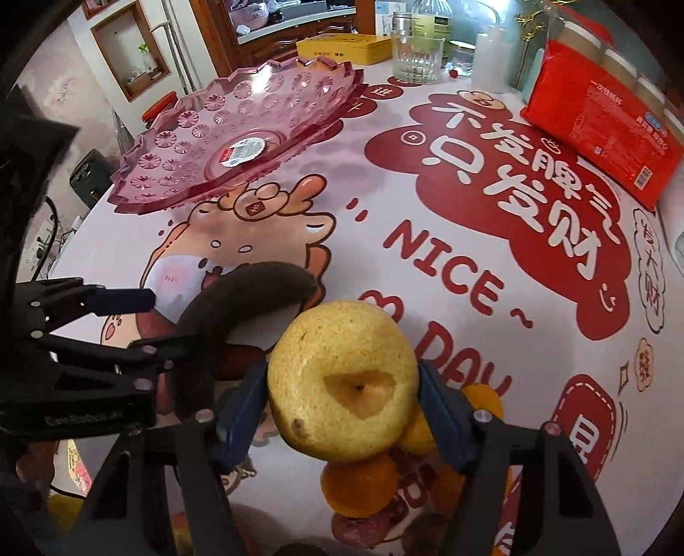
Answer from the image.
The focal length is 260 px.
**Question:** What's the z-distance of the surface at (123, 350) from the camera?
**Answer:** Estimated at 8.2 cm.

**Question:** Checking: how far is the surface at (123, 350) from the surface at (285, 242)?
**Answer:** approx 13.8 cm

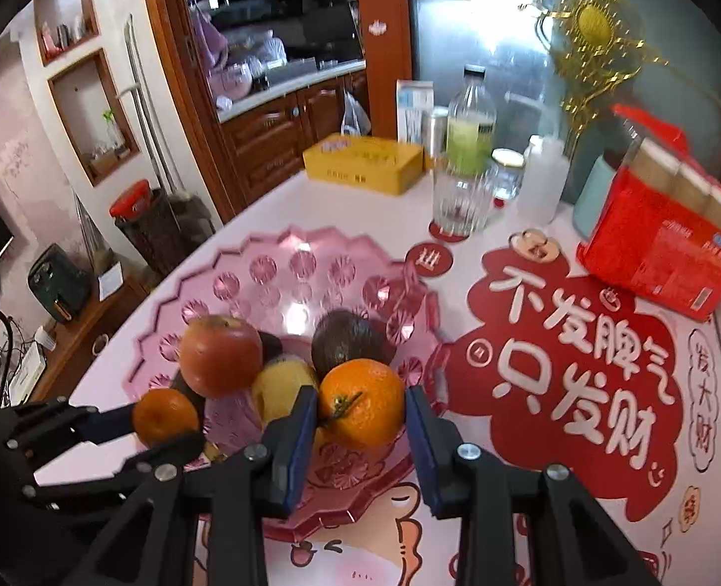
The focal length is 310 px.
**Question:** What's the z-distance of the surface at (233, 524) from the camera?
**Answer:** Estimated at 4.8 cm.

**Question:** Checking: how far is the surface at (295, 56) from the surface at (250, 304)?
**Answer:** approx 178.3 cm

